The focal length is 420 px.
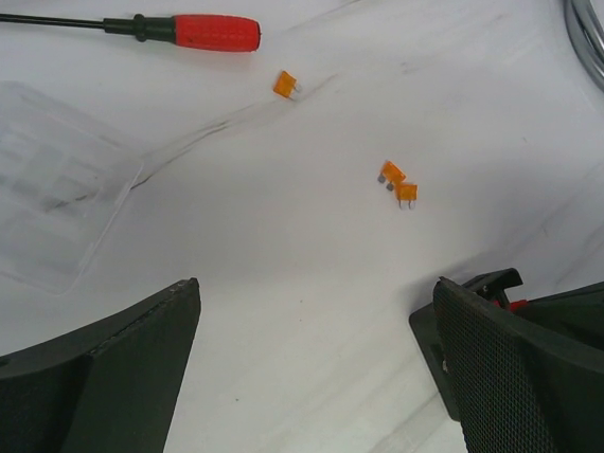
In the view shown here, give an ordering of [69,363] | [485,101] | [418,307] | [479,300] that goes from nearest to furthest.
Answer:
[69,363] < [479,300] < [418,307] < [485,101]

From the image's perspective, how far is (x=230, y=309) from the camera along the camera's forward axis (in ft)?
0.835

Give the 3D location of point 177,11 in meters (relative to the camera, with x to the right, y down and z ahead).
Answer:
(-0.086, -0.150, 0.292)

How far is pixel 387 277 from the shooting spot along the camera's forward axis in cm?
30.0

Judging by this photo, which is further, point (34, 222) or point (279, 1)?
point (279, 1)

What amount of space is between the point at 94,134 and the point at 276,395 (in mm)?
191

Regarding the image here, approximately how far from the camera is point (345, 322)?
28.0 centimetres

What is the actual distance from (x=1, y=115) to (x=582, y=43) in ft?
1.831

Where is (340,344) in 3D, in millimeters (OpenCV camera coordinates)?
(26, 79, 274)

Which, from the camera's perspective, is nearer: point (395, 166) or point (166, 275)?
point (166, 275)

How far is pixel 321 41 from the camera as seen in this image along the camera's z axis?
0.332 metres

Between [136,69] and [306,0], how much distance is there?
153mm

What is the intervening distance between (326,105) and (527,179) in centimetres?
20.9

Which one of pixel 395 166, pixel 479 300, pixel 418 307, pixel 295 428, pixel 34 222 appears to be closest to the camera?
pixel 479 300

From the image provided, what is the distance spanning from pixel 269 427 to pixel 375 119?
23.8 centimetres

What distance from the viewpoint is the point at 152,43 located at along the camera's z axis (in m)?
0.279

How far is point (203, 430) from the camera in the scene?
0.761 feet

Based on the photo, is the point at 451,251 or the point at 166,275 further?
the point at 451,251

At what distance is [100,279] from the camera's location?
23.3 centimetres

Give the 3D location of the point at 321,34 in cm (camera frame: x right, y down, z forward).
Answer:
(1.6, -15.4, 33.4)

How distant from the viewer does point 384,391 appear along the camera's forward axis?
277 mm

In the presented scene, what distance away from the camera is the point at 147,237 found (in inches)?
9.75

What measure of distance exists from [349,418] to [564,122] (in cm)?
37.7
